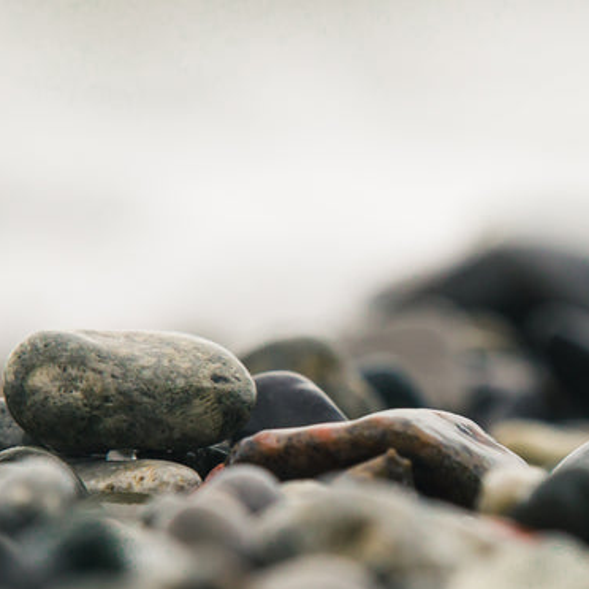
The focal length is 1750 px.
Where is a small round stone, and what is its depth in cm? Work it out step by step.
Pixel: (127, 390)
Endpoints: (3, 387), (254, 396)
Apparent size = √((254 − 3)² + (396 − 387)²) = 251 px
Actual size ≈ 5.0 cm
Distance = focal length × actual size ÷ apparent size = 1750 × 5.0 ÷ 251 = 34.9 cm
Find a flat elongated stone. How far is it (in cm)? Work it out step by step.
Pixel: (376, 434)
Endpoints: (236, 447), (521, 459)
Apparent size = √((521 − 236)² + (459 − 447)²) = 285 px
Actual size ≈ 5.4 cm
Distance = focal length × actual size ÷ apparent size = 1750 × 5.4 ÷ 285 = 33.2 cm
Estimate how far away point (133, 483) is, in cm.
33.9
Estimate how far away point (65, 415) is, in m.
0.344
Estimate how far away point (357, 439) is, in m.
0.329
